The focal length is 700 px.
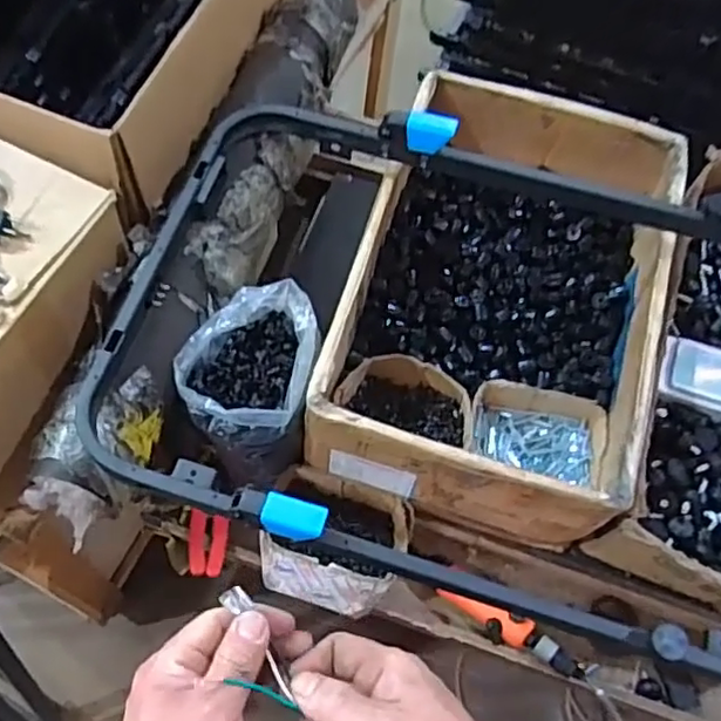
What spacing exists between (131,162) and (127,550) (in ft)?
2.634

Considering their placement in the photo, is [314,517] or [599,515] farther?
[599,515]

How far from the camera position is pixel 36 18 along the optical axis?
0.982 metres

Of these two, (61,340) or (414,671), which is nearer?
(414,671)

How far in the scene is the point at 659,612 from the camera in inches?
33.76

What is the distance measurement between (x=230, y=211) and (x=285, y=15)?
35.6 cm

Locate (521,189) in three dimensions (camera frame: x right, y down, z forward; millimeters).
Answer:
(222, -235, 1040)

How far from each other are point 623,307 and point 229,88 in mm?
596

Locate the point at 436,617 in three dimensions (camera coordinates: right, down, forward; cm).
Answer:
(9.3, 31.6, 84.5)

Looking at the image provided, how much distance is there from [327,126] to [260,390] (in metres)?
0.337

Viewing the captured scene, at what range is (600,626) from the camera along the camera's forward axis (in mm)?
605

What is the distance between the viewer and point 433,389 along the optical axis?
2.950 feet

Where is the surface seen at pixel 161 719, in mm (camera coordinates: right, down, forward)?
(-112, 201, 368)

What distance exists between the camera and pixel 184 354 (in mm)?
761

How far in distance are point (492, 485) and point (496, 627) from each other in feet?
0.607

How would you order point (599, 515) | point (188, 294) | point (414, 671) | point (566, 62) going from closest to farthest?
point (414, 671) < point (599, 515) < point (188, 294) < point (566, 62)

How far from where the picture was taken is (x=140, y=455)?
724 mm

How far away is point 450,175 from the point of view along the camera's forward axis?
106.0 centimetres

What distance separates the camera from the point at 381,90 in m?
1.661

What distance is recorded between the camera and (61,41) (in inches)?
38.96

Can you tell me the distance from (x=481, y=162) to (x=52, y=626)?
1236 millimetres

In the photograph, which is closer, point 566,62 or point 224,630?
point 224,630

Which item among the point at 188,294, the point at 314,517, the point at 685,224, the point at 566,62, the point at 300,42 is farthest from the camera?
the point at 566,62
